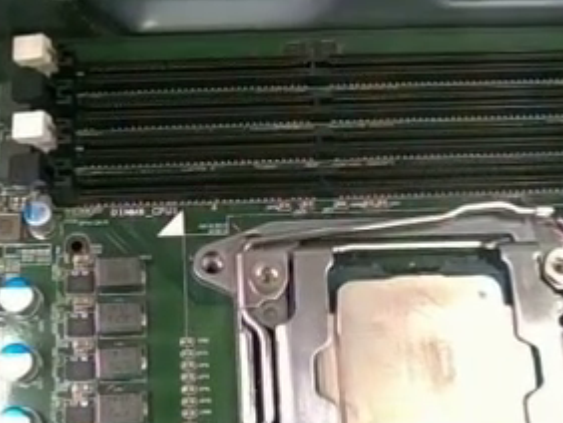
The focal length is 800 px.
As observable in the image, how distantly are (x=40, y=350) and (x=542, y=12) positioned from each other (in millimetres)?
153

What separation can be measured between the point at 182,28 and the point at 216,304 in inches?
2.92

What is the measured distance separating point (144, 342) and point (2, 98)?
7.3 cm

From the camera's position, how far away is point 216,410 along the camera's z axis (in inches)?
6.99

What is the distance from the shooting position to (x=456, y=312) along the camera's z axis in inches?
7.16

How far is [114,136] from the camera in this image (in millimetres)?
192

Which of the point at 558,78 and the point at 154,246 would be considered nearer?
the point at 154,246

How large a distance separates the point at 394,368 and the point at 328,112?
6.5 centimetres

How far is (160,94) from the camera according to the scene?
199 mm

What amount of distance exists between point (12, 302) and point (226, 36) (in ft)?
0.285

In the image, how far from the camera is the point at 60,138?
18.0 cm

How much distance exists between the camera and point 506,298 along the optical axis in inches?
7.34

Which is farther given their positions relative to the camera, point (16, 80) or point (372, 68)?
point (372, 68)

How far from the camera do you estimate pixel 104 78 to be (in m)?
0.195

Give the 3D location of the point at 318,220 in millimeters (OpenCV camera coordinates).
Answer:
(9, 2, 192)

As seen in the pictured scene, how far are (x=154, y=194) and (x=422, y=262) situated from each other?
0.066 meters

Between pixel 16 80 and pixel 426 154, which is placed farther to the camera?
pixel 426 154

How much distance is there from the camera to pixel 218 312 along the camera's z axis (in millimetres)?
184

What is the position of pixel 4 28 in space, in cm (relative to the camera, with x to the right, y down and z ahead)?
(-7.1, -4.7, 20.0)

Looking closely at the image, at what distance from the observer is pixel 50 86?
0.183 meters

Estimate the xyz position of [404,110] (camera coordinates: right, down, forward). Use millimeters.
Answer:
(30, -25, 201)
